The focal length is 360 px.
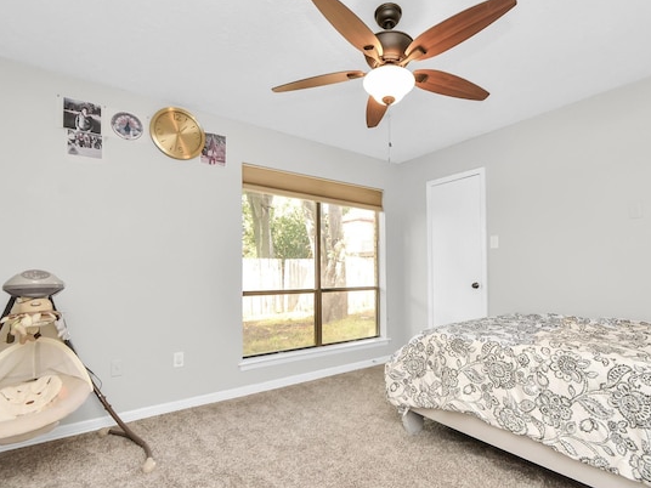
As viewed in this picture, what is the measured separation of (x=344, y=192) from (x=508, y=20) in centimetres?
230

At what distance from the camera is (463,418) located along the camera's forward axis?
2043mm

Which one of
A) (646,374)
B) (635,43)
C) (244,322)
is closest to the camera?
(646,374)

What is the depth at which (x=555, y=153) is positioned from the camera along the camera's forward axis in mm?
2876

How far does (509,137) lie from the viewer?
10.5 ft

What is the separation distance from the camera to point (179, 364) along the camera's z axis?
2896mm

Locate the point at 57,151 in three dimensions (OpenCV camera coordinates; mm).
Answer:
(-1775, -619, 2512)

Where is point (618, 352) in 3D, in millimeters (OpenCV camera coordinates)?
(1376, 509, 1623)

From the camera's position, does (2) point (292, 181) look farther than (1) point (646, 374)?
Yes

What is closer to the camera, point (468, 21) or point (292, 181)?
point (468, 21)

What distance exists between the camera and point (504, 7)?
1338 millimetres

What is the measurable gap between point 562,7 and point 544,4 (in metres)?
0.11

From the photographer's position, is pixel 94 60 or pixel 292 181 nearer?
pixel 94 60

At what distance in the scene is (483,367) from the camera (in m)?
1.93

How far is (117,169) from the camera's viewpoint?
8.86ft

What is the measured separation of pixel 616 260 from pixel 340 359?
2586 mm

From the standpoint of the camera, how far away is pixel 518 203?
123 inches

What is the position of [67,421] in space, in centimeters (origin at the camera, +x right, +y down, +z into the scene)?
(-168, 117, 247)

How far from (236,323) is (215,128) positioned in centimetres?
168

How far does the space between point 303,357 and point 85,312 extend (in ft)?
6.01

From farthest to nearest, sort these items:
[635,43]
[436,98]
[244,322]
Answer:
1. [244,322]
2. [436,98]
3. [635,43]

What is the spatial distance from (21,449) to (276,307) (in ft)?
6.58

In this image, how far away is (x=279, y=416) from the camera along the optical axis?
268cm
